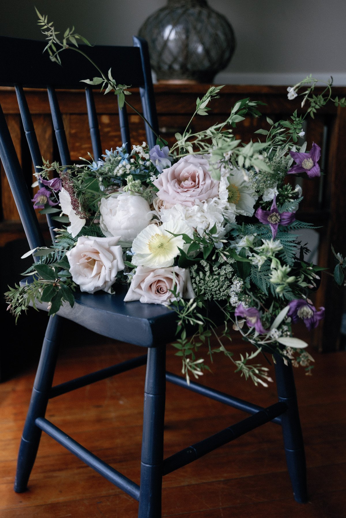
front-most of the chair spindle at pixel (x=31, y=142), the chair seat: chair seat
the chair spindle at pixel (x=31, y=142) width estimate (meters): 0.02
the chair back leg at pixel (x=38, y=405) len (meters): 0.44
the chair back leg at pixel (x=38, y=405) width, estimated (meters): 0.04
